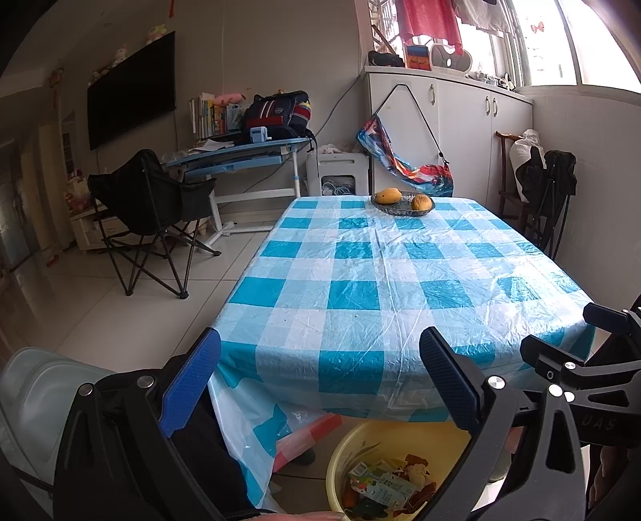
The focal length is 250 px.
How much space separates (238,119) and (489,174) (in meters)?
1.673

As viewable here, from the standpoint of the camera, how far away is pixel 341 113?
1.383m

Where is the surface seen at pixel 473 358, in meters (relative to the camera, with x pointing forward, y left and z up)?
(0.177, -0.138, -0.088)

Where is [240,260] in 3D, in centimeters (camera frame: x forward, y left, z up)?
(130.9, 42.9, 0.0)

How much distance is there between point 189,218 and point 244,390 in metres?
1.004

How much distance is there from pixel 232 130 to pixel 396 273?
1.516 m

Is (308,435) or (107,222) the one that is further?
(107,222)

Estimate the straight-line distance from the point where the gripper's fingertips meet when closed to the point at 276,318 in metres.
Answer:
0.123

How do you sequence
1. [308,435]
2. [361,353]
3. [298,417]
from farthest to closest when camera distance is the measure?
[308,435] → [298,417] → [361,353]

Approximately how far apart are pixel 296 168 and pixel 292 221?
1001 millimetres

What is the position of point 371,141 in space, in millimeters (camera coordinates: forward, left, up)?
(1218, -285, 651)

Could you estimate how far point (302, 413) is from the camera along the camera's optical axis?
0.856ft

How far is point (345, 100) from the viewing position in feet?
4.392

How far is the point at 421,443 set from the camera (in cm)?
33.9

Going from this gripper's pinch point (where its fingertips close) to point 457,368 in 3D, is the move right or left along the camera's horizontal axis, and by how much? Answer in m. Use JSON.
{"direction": "right", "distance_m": 0.050}

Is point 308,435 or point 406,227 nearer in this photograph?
point 308,435

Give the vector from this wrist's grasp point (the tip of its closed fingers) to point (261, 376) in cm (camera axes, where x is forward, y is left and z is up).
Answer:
(7.7, 5.3, -7.3)

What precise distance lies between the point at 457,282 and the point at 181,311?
102.6 cm

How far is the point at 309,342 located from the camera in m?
0.210

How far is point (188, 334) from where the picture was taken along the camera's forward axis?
816mm

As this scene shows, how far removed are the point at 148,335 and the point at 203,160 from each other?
95.4cm

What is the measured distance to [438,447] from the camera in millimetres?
310

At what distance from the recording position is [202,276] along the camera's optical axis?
46.24 inches

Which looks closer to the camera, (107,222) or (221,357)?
(221,357)

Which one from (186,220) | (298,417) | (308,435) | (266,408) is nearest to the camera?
(266,408)

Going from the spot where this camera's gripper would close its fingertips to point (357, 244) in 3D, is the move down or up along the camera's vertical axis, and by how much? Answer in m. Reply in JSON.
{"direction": "up", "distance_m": 0.060}

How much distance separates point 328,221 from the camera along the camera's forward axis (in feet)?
1.595
